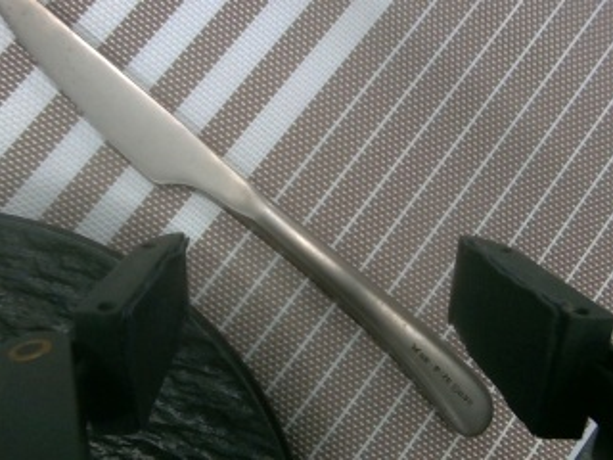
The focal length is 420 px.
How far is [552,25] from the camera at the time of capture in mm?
170

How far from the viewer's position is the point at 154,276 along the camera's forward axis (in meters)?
0.076

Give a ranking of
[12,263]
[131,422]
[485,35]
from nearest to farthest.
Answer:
[131,422]
[12,263]
[485,35]

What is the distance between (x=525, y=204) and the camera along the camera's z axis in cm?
16.2

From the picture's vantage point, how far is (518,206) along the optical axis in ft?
0.529

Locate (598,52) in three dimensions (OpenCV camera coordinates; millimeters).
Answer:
(116, -71, 173)

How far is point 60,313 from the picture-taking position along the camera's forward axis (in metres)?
0.122

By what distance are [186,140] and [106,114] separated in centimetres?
3.0

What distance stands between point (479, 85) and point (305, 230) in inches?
3.45

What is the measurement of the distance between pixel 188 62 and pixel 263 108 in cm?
3.2

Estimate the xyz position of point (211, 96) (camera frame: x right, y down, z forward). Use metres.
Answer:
(-0.034, -0.048, 0.148)

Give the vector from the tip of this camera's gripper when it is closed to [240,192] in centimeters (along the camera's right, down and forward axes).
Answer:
(-2.5, -1.9, 3.1)

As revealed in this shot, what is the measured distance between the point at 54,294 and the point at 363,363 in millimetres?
104

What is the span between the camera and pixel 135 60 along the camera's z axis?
0.478 feet

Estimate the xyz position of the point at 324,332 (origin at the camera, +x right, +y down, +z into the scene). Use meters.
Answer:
(0.006, 0.036, 0.148)

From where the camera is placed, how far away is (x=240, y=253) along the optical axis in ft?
0.476

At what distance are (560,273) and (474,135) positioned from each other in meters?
0.062

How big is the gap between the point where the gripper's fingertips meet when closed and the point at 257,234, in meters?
0.038

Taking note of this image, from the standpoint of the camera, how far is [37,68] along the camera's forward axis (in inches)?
5.57

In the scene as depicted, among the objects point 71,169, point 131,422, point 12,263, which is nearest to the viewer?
point 131,422

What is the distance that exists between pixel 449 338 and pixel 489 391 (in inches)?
0.88

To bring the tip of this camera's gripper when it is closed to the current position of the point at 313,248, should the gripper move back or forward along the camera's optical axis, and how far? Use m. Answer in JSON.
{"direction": "forward", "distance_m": 0.032}

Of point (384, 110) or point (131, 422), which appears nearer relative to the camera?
point (131, 422)

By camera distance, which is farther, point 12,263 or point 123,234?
point 123,234

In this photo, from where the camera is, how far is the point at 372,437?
149 mm

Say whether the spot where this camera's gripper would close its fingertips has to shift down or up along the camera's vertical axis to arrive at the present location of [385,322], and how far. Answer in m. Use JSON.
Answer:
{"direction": "down", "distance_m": 0.025}

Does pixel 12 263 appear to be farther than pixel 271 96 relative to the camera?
No
